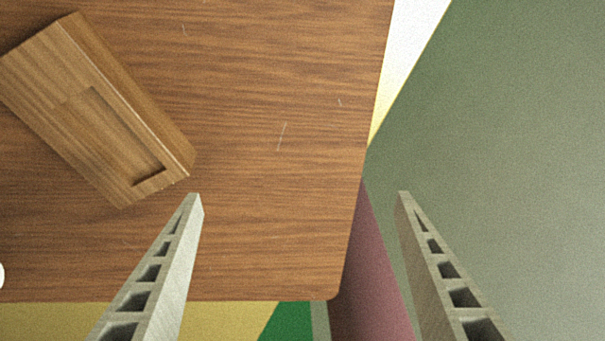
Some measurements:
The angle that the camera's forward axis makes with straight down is 35 deg.
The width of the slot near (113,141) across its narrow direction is 1.0 inches.
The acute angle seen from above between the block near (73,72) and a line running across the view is 63 deg.
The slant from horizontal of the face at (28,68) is 0 deg.
